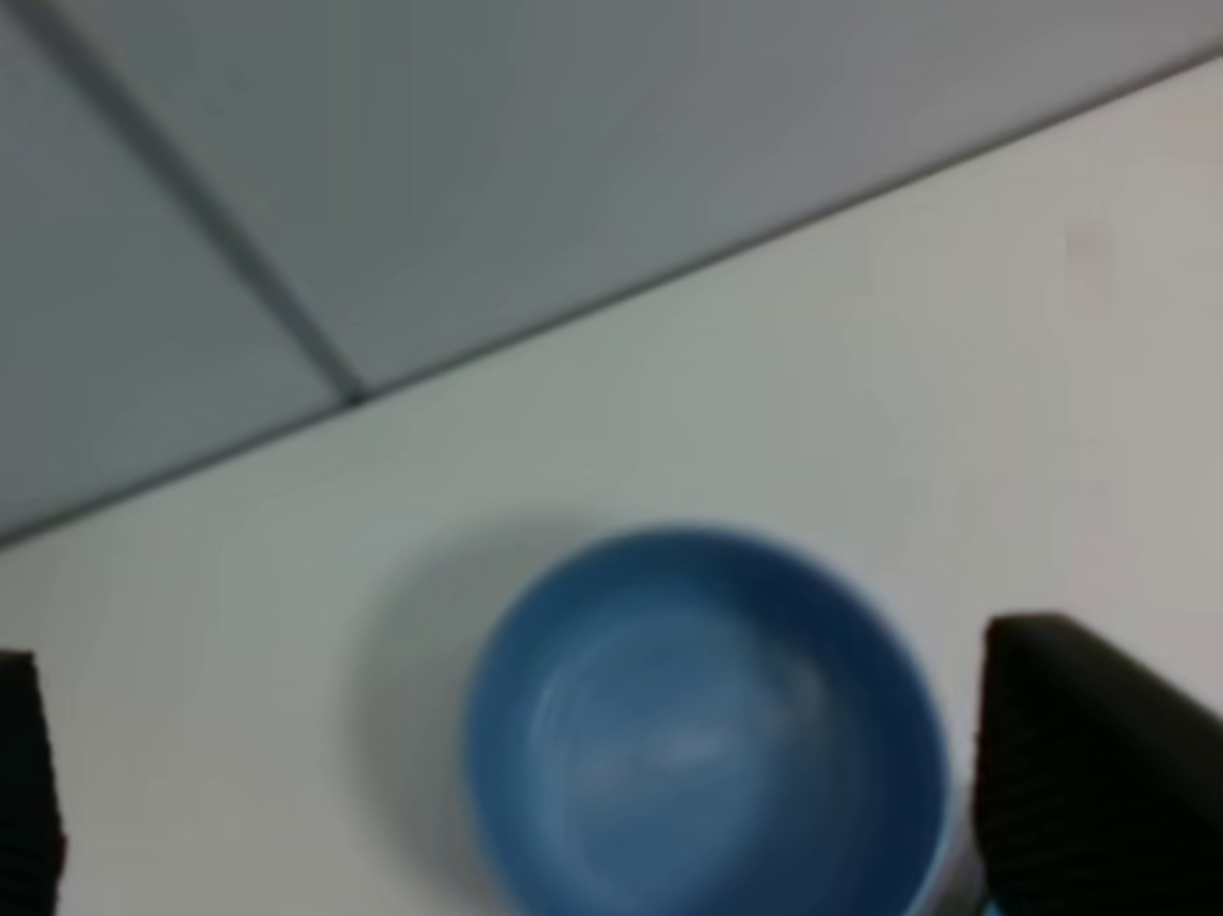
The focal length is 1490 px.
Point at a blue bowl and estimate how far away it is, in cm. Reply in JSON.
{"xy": [708, 740], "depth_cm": 38.0}
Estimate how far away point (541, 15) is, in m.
0.284
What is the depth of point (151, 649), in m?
0.413
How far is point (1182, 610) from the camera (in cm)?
38.6
